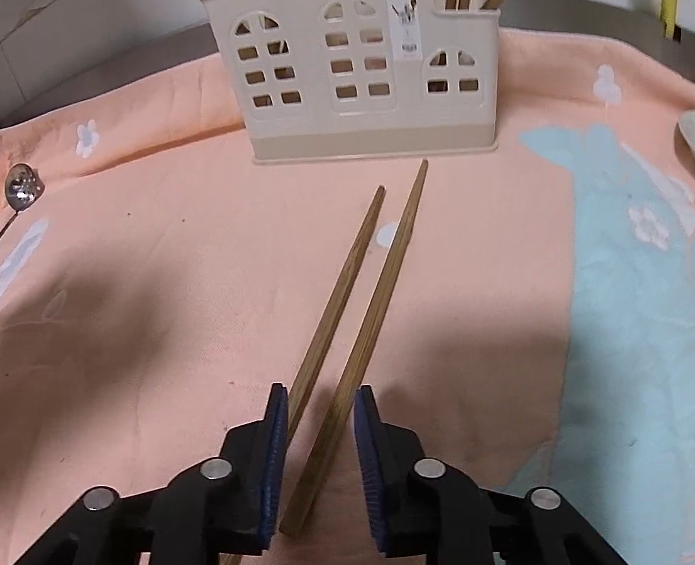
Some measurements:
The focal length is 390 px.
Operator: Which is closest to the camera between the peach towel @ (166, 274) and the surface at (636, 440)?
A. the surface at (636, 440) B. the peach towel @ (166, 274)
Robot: A. the surface at (636, 440)
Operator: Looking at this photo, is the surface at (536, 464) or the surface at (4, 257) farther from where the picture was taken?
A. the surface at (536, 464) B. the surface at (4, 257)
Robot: B. the surface at (4, 257)
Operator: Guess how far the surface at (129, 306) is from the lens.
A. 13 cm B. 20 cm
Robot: B. 20 cm
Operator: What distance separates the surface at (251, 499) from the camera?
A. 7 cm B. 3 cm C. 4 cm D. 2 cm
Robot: A. 7 cm
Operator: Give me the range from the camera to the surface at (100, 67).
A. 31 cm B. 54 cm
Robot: A. 31 cm
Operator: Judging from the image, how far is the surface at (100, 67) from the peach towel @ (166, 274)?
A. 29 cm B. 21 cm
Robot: A. 29 cm
